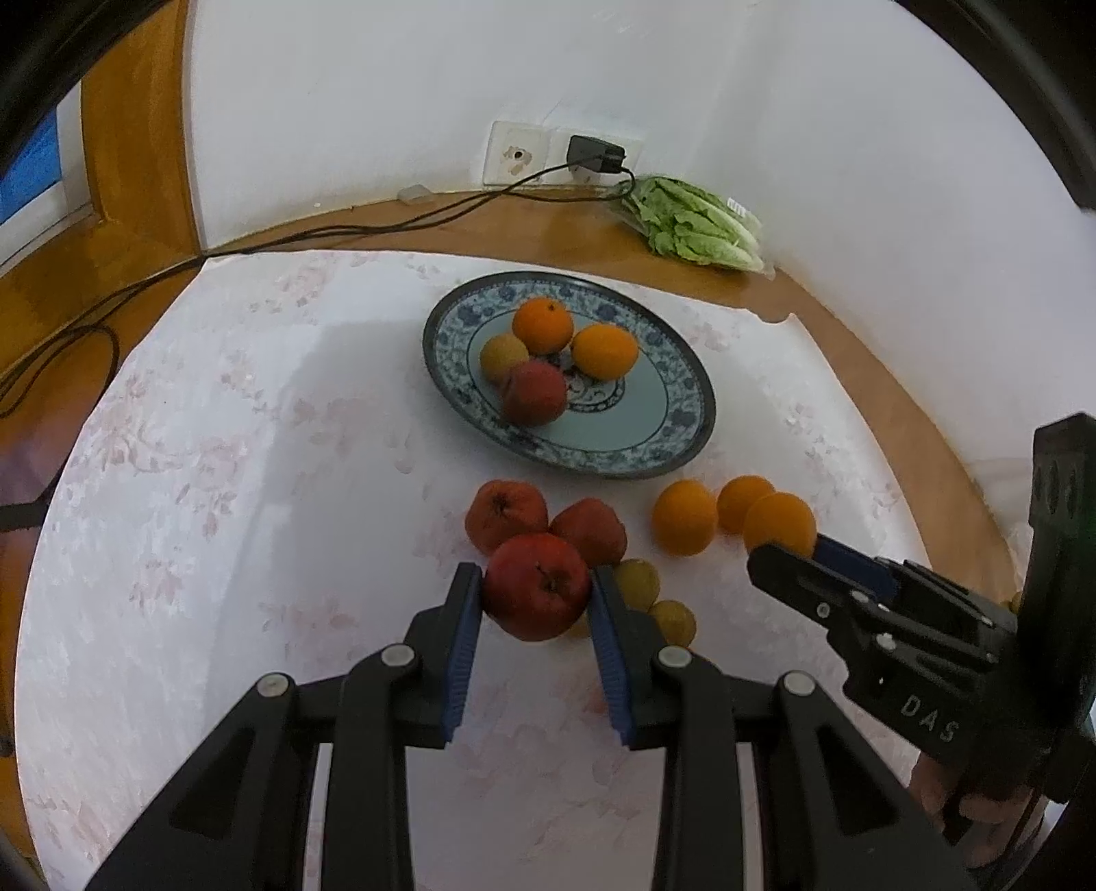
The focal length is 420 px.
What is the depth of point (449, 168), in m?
0.385
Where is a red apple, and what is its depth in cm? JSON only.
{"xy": [538, 595], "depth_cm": 10.4}
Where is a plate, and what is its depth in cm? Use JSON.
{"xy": [675, 439], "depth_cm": 22.1}
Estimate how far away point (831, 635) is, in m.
0.103
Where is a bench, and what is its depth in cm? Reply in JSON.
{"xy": [206, 549], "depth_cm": 13.8}
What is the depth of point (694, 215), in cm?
40.6
